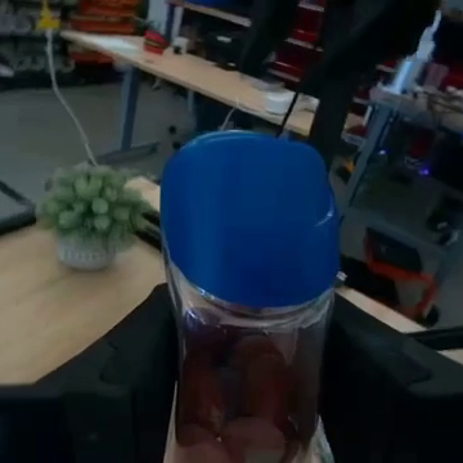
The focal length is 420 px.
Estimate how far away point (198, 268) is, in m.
0.08
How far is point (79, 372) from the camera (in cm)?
6.2
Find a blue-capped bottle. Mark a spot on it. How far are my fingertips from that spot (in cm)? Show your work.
Where the fingertips would meet: at (242, 308), depth ≈ 11.0 cm
Blue-capped bottle: at (247, 198), depth ≈ 8.2 cm
Forward = object depth - fingertip depth = 8.2 - 11.0 = -2.8 cm
Right of the fingertips ≈ -0.1 cm
Down from the fingertips ≈ -2.6 cm
Total distance = sqrt(forward^2 + right^2 + down^2) = sqrt((-2.8)^2 + (-0.1)^2 + (-2.6)^2) = 3.8 cm
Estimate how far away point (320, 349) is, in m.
0.08
